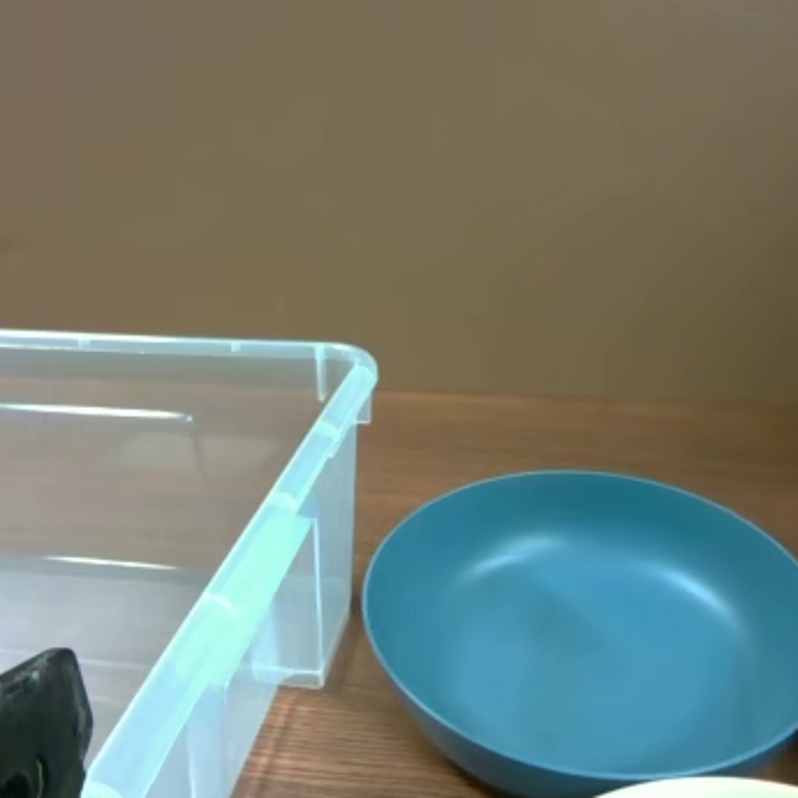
Input: Is the container located at x=21, y=493 on the gripper's right or left side?
Output: Left.
Input: How far must you still advance to be level with the container located at x=21, y=493? Round it. Don't use digits.
Output: Eleven inches.
Input: Left or right: which way must the jaws travel to line up with the blue bowl located at x=597, y=623?
Output: Right.
